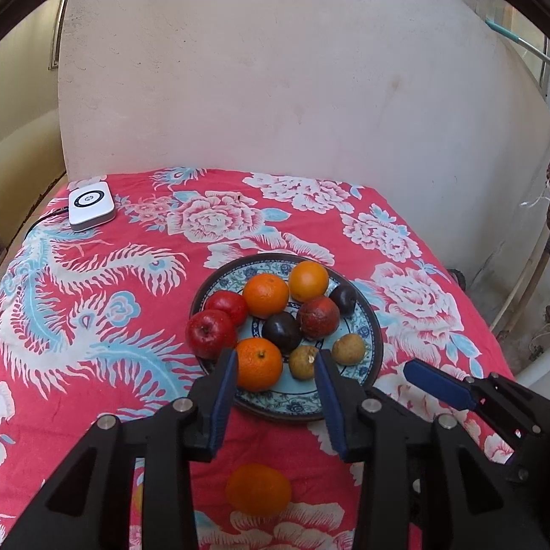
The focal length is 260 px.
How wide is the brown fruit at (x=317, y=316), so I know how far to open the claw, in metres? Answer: 0.030 m
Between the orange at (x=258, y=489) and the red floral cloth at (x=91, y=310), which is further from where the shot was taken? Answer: the red floral cloth
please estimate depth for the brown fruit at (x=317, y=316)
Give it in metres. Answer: 0.180 m
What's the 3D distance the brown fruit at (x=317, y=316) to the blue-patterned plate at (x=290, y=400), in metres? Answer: 0.061 m
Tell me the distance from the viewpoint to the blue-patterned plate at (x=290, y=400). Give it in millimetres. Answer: 158 mm
